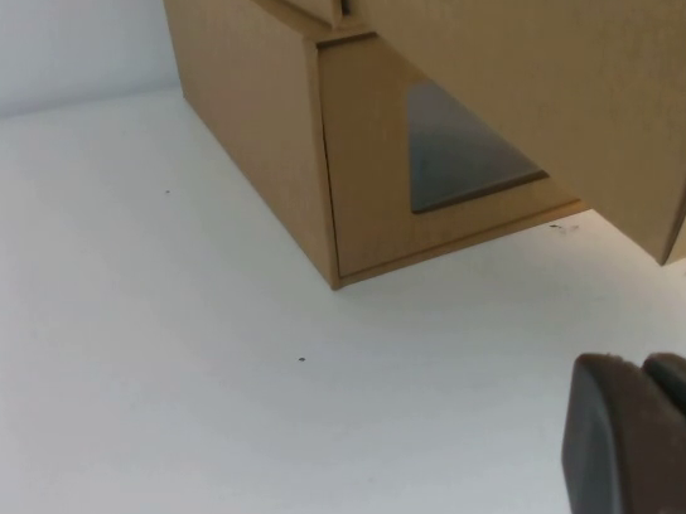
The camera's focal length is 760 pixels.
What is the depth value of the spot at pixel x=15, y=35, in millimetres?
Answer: 611 mm
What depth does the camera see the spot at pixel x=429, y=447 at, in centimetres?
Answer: 33.4 cm
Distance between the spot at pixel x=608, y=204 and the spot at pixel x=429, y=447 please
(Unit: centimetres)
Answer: 15.1 cm
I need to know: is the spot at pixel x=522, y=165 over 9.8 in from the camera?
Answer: yes
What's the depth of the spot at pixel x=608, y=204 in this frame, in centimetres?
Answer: 22.6 cm
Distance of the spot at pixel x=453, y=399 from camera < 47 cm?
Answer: yes
